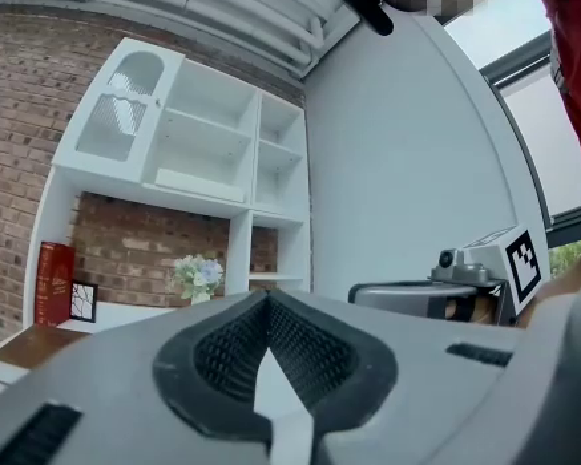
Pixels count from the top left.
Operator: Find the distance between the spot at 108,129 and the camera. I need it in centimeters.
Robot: 44.3 cm
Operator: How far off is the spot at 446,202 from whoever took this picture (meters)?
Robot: 0.757 m
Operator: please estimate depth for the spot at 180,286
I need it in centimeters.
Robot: 63.6 cm
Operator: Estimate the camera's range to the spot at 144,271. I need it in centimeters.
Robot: 75.0 cm
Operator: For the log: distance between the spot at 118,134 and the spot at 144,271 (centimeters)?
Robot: 57.8 cm
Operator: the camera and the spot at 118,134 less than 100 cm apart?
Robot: yep
